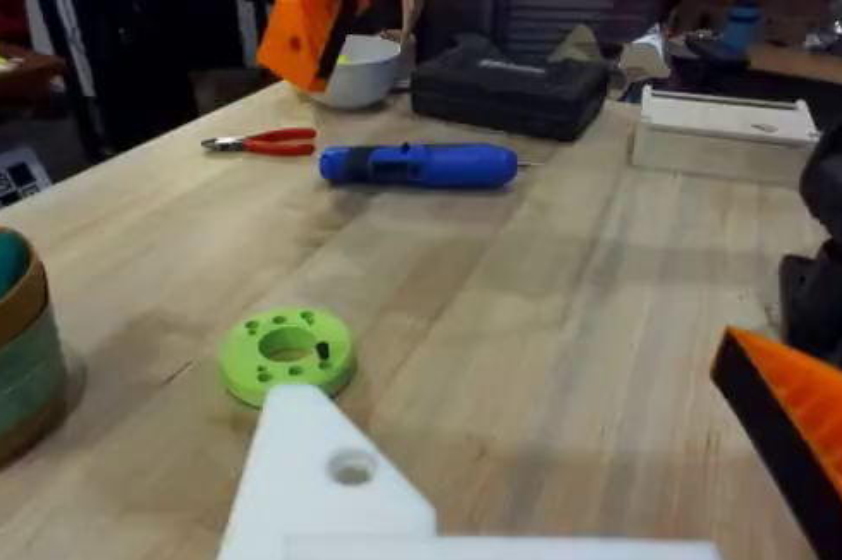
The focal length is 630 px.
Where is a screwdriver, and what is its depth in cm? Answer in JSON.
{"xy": [420, 167], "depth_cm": 64.1}
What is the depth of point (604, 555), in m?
0.106
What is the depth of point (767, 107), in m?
0.755
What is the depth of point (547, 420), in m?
0.398
